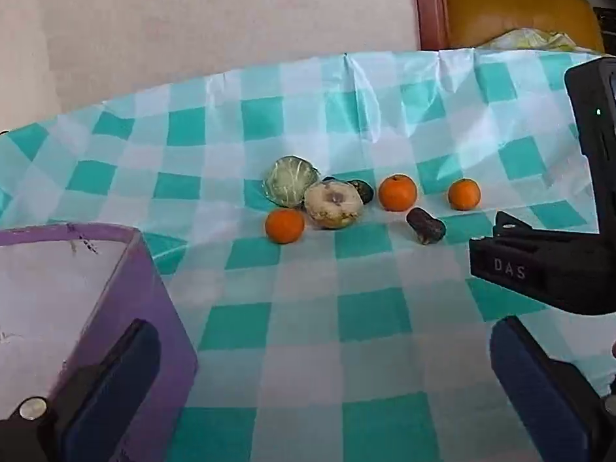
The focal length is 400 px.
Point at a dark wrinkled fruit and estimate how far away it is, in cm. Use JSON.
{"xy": [428, 229], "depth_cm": 38.0}
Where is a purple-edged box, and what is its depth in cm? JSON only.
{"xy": [0, 317], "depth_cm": 29.6}
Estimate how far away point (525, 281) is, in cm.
15.9
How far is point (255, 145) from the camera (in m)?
0.530
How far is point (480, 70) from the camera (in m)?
0.506
